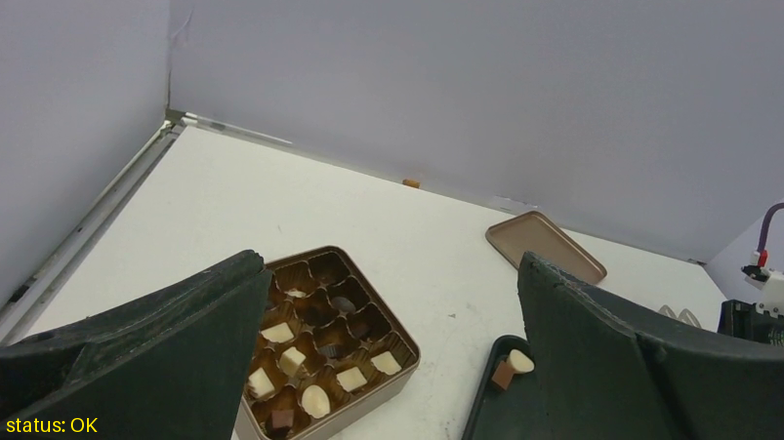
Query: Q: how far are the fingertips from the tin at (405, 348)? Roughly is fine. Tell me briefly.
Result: The tin at (405, 348) lies roughly 13 inches from the fingertips.
